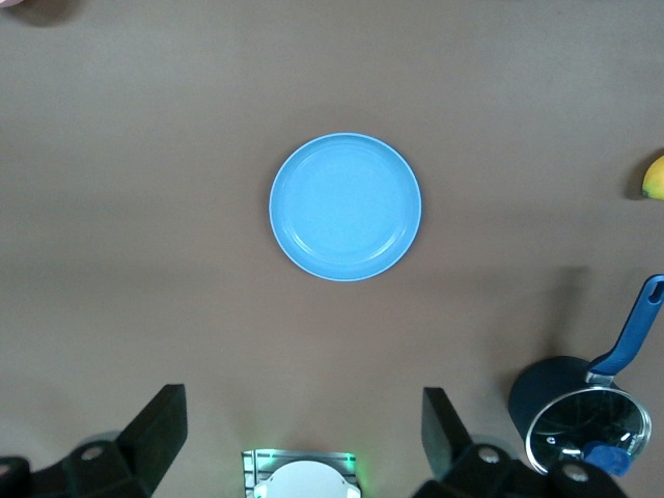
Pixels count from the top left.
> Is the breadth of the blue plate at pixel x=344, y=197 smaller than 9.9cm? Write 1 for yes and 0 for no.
0
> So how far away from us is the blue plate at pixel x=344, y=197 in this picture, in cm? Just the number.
53.7
